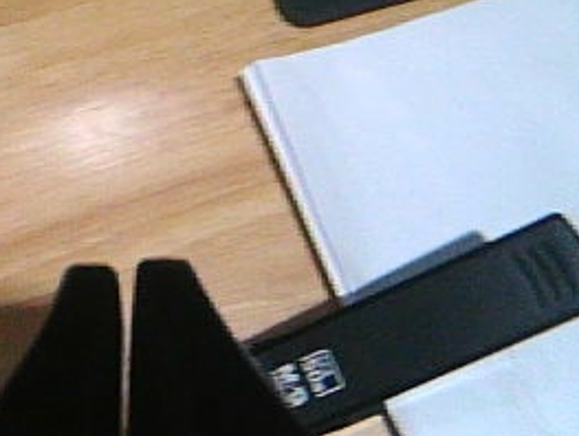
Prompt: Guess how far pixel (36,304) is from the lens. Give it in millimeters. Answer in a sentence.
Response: That's 419 mm.

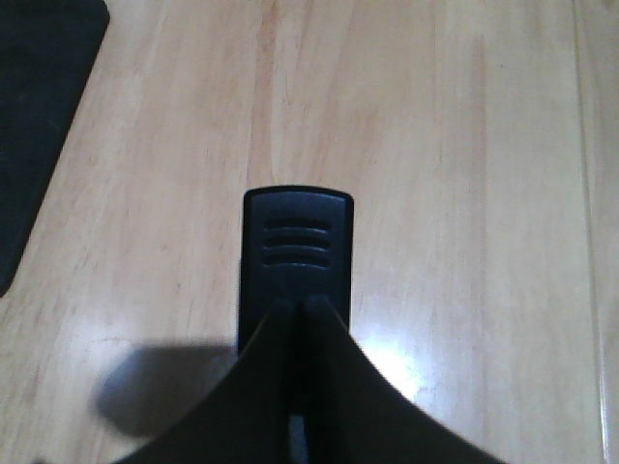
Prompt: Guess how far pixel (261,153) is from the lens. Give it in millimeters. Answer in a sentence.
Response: That's 243 mm.

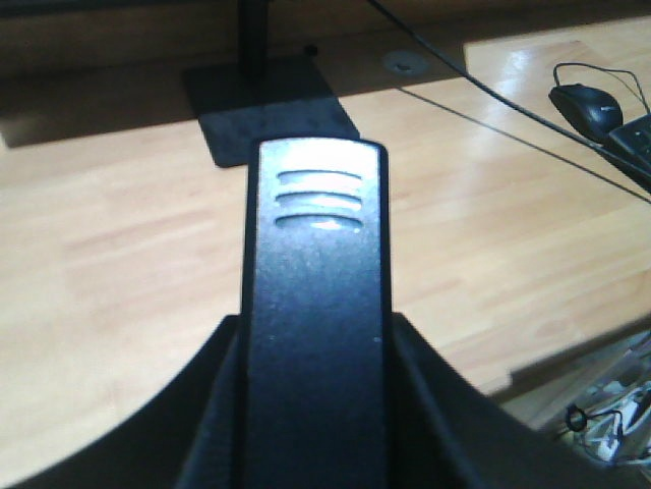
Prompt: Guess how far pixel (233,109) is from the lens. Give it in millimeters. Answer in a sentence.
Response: That's 590 mm.

